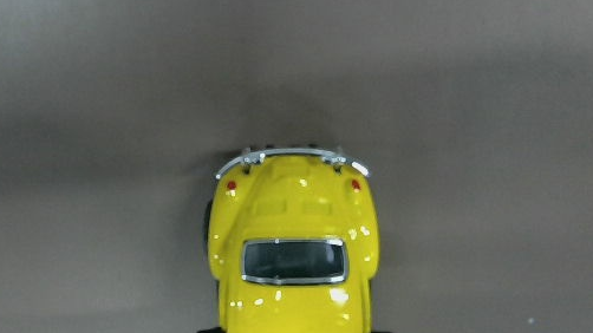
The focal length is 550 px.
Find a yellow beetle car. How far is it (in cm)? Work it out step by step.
Pixel: (291, 222)
Endpoints: (219, 299), (369, 297)
Size in pixels = √((369 - 219)² + (299 - 297)²) = 150 px
Actual size ≈ 3.9 cm
Distance = focal length × actual size / size in pixels = 550 × 3.9 / 150 = 14.3 cm
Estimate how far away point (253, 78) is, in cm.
15.5
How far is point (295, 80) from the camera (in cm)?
15.4
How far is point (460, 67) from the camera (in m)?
0.15
